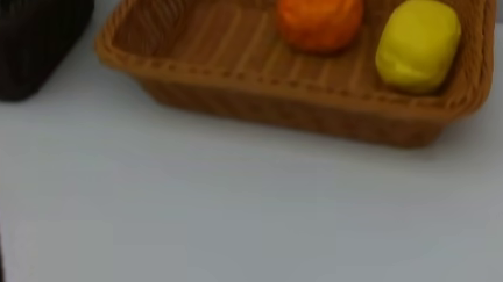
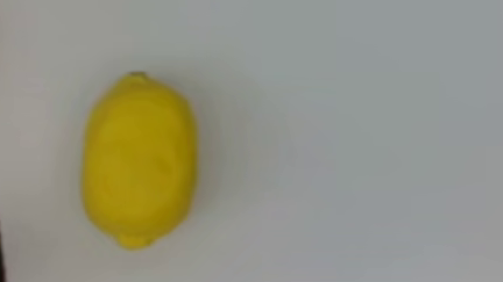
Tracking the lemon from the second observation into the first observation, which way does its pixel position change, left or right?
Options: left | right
right
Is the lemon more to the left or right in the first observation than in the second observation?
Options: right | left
right
